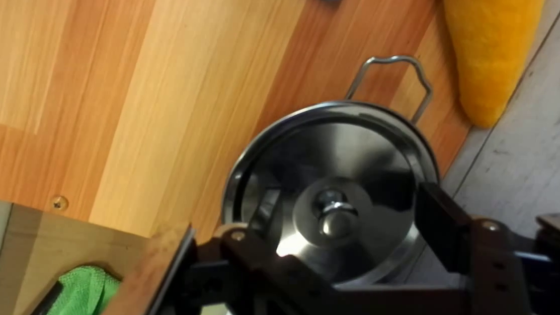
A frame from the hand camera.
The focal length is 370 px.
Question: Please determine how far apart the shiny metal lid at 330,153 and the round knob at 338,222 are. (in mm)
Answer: 33 mm

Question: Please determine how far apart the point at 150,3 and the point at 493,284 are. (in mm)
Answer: 161 mm

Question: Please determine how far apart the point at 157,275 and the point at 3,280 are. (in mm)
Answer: 256 mm

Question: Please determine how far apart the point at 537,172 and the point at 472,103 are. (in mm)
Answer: 44 mm

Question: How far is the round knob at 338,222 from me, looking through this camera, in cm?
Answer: 17.2 cm

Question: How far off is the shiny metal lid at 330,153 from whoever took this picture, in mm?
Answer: 169 mm

